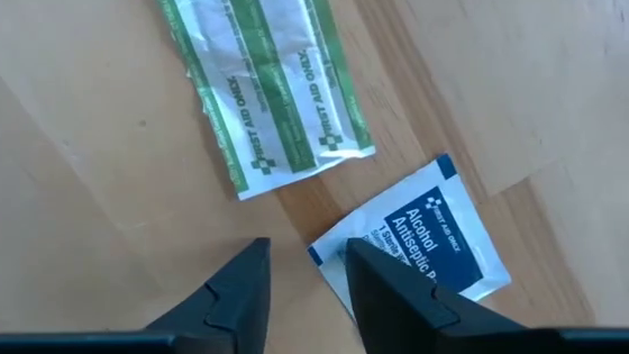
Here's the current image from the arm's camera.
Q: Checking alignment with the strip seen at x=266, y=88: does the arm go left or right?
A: left
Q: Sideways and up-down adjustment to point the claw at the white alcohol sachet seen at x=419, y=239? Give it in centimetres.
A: 3.1 centimeters to the right, 0.4 centimeters up
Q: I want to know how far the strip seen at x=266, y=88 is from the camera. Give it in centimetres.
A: 9.3 centimeters
